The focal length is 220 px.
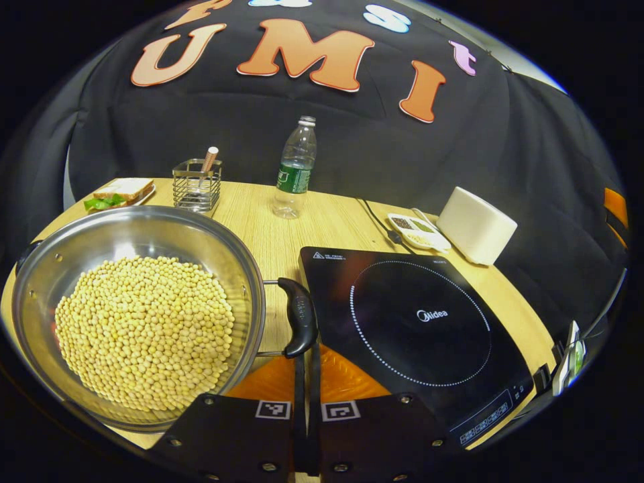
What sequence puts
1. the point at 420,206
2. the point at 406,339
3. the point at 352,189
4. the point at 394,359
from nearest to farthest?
the point at 394,359 < the point at 406,339 < the point at 352,189 < the point at 420,206

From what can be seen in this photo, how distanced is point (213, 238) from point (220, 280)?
0.181 ft

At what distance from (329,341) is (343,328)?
20 mm

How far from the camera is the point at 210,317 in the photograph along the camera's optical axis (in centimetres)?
18.1

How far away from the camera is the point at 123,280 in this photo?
0.167 metres

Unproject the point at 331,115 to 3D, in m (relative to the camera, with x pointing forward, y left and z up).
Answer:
(0.548, -0.036, 0.434)

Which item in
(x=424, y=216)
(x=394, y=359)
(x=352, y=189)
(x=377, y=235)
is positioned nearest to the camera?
(x=394, y=359)

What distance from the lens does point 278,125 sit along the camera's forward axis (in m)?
0.542

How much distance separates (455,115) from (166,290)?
3.363ft

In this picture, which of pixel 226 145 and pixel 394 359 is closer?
pixel 394 359

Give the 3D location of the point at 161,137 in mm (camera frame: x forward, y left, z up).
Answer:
(464, 506, 391)

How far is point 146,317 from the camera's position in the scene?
149mm

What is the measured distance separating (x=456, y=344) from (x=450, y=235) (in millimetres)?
451

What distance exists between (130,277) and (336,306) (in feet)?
0.801

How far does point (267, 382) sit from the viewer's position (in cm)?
8.6

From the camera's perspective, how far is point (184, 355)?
135mm

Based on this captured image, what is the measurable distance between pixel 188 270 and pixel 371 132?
0.670m

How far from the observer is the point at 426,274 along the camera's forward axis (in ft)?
0.902

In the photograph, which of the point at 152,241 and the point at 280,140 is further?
the point at 280,140

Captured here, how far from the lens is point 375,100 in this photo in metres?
0.529

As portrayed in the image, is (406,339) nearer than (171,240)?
Yes

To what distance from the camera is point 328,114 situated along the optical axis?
545 millimetres

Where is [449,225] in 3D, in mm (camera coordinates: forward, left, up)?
(550, -375, 54)
